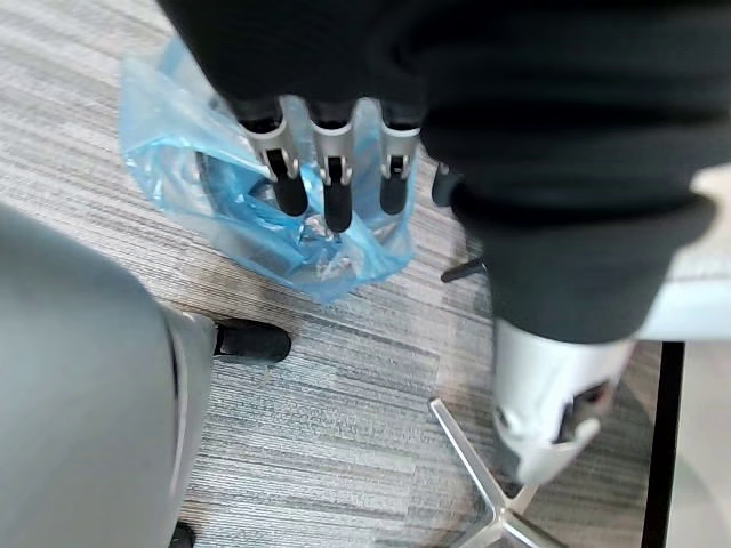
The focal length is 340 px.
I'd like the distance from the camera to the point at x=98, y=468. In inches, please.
5.5
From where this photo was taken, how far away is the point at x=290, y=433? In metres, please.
0.562
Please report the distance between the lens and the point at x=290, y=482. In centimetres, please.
55.4
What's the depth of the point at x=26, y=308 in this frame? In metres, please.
0.115
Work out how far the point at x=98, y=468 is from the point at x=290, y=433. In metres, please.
0.458
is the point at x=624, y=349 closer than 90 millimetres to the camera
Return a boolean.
True
